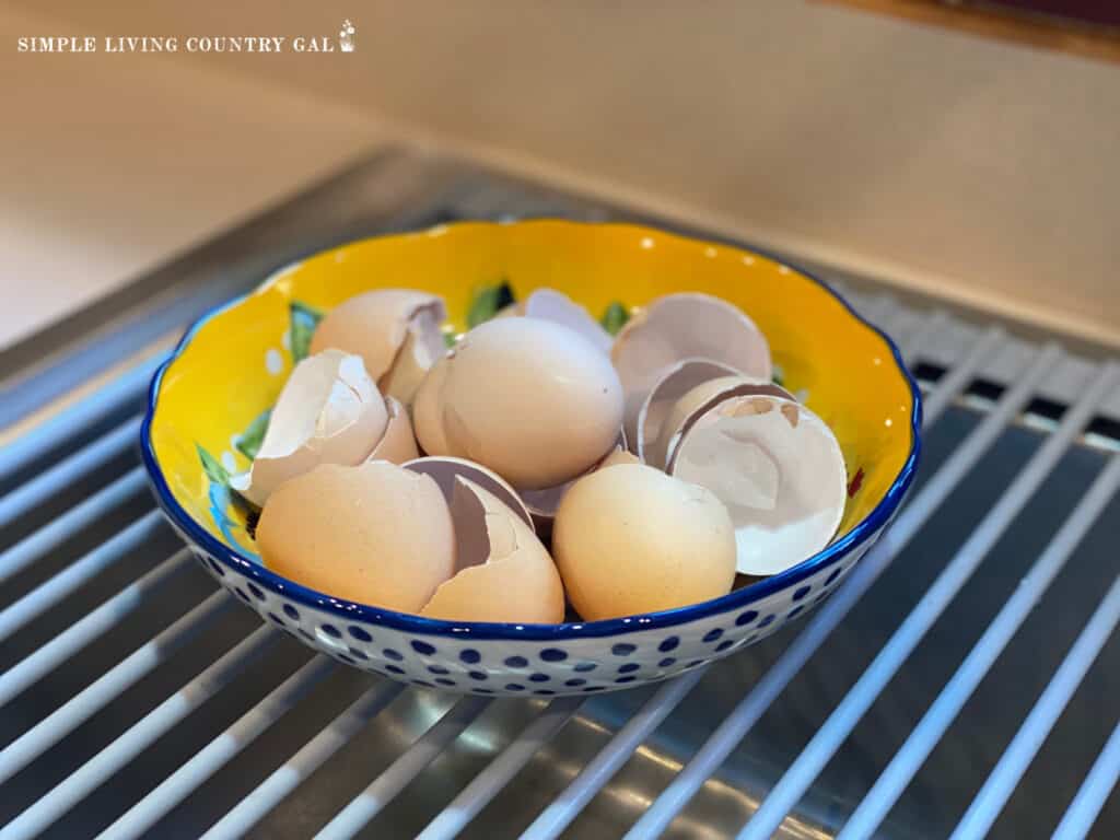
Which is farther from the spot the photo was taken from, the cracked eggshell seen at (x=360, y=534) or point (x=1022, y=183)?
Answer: point (x=1022, y=183)
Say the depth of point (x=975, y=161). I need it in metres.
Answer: 0.646
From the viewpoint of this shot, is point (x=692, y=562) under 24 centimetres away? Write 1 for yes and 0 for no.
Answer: 0
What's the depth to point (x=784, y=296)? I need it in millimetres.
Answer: 562
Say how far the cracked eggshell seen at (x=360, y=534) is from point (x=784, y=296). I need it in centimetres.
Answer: 17.9
